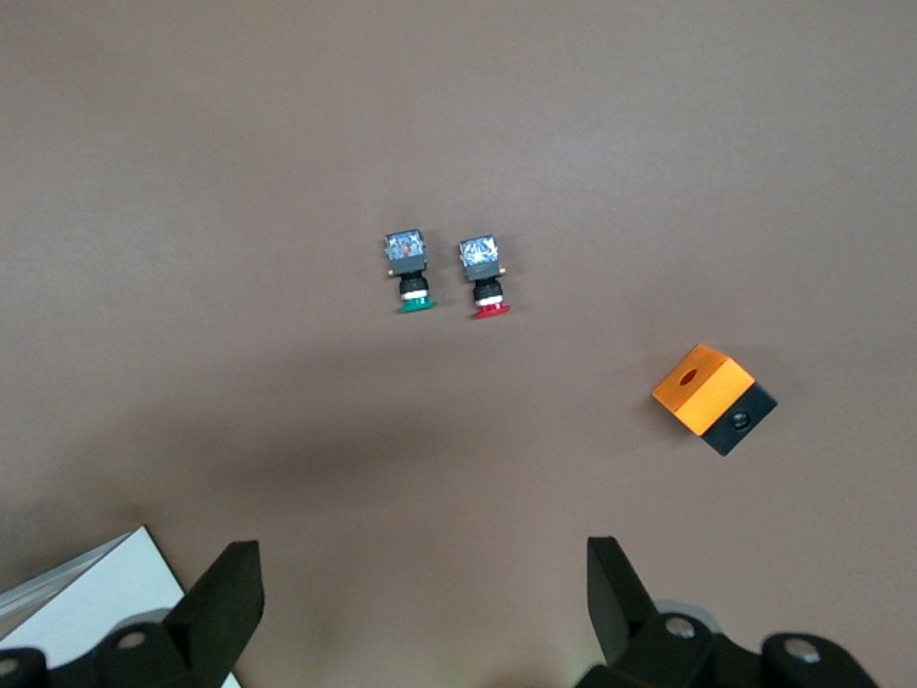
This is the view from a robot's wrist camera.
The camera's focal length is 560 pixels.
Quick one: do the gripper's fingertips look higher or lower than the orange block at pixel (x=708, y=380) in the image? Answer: Lower
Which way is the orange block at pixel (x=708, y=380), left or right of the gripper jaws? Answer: Right
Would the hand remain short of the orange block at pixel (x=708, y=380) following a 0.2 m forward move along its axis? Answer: Yes
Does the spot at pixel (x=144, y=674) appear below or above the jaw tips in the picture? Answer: Below
